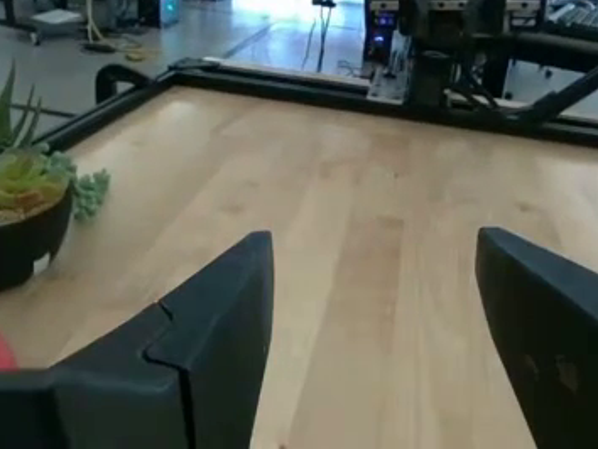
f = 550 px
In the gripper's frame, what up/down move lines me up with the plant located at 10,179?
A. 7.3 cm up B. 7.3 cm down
B.
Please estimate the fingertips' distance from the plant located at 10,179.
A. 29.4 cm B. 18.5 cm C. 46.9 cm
A.
